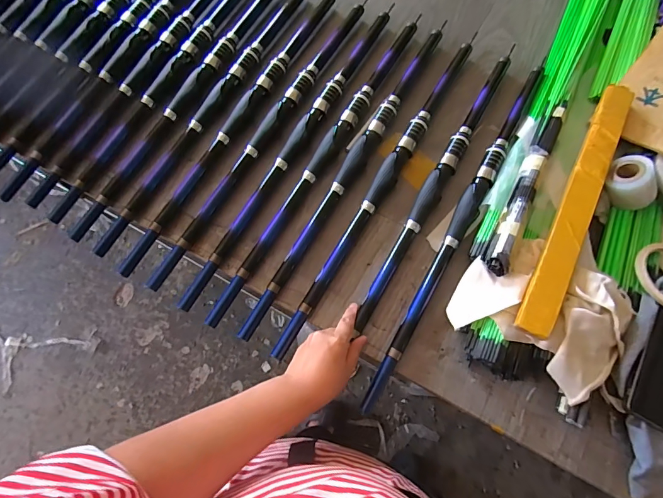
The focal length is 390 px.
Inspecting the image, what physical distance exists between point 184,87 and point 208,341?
0.912m

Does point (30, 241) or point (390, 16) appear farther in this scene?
point (30, 241)

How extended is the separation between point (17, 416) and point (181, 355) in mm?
540

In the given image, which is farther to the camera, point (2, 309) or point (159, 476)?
point (2, 309)

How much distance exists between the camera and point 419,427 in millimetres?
1195

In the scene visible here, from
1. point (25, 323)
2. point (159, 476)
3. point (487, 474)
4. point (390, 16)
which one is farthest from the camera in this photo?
point (25, 323)

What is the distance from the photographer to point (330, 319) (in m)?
0.519

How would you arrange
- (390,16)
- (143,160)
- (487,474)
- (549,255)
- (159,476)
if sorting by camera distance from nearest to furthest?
(159,476)
(549,255)
(143,160)
(390,16)
(487,474)

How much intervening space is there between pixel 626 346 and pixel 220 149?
602 millimetres

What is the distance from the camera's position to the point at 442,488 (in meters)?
1.125

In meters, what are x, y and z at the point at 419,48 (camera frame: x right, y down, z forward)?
(0.150, -0.344, 0.666)

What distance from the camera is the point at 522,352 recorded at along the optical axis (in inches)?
18.26

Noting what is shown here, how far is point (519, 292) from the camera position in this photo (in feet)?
1.500

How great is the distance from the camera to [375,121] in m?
0.593

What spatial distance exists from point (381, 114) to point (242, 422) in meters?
0.470

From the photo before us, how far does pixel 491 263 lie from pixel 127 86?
2.053ft

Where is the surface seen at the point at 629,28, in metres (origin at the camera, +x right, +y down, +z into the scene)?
(0.482, -0.356, 0.626)

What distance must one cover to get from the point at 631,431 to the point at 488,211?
1.003ft

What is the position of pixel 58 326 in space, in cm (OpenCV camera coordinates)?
(-95.1, 27.1, 135.6)

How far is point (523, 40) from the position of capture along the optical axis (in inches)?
26.40

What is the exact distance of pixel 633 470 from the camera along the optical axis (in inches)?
17.34

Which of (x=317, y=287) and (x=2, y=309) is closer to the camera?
(x=317, y=287)

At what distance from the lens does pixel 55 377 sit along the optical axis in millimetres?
1287
